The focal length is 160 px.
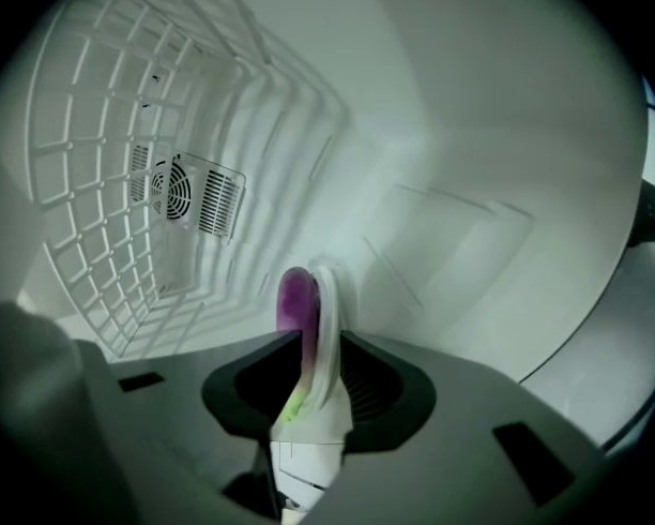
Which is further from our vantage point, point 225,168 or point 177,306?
point 177,306

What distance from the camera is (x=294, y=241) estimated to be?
0.220 m

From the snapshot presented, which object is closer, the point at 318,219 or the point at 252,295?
the point at 318,219

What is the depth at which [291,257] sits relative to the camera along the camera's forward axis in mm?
233

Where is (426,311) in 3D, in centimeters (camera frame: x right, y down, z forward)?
(5.6, 2.8, 8.3)

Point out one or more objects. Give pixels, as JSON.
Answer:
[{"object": "eggplant", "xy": [299, 301]}]

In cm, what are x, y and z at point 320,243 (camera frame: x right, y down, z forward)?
(-1.0, -2.6, 22.3)

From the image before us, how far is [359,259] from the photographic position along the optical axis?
0.163m

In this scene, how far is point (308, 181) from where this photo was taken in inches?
7.04

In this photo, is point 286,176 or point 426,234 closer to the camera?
point 426,234

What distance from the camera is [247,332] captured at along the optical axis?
0.815ft

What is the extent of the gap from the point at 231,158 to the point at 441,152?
0.215 metres

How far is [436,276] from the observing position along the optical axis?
84mm

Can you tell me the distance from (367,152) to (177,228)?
28.3 cm

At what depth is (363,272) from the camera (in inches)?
5.90

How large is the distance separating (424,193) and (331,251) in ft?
0.436

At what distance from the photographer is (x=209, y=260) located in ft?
0.736

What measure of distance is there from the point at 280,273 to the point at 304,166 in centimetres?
15.7
